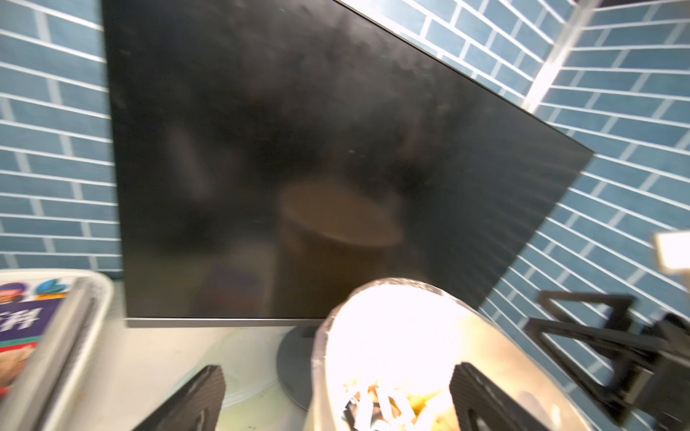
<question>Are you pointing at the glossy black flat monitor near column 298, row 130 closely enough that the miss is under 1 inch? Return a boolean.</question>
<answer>False</answer>
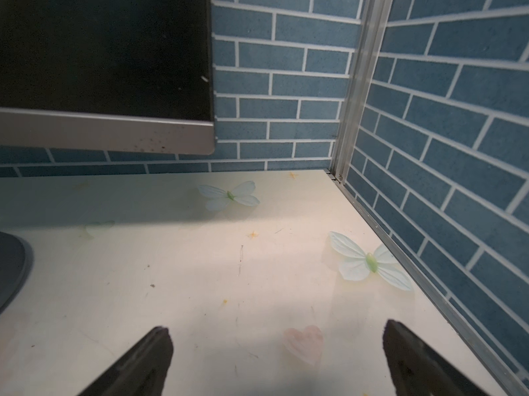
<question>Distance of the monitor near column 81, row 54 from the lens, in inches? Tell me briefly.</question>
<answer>3.9 inches from the camera.</answer>
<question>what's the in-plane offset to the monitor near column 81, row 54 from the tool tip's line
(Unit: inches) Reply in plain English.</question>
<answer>3.4 inches left and 3.9 inches up to line up with the monitor near column 81, row 54.</answer>
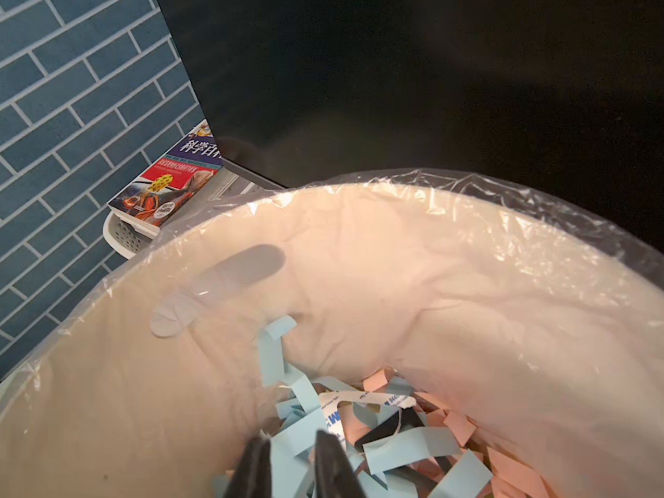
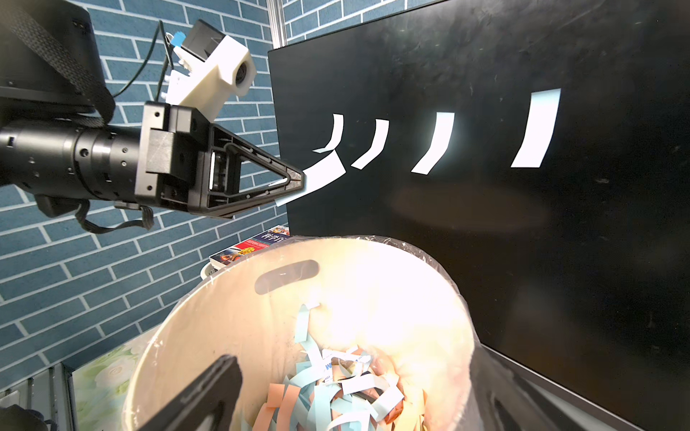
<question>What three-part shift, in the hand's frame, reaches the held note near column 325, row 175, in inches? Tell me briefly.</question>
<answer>Go 0.8 inches left, 1.0 inches up and 5.7 inches forward.</answer>
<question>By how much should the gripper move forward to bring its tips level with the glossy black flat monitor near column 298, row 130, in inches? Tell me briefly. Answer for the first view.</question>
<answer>I'd say 7.7 inches.</answer>
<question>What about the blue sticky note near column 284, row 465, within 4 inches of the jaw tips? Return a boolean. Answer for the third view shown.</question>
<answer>False</answer>
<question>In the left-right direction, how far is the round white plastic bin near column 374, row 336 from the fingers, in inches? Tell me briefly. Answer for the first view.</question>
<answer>1.9 inches right, approximately.</answer>
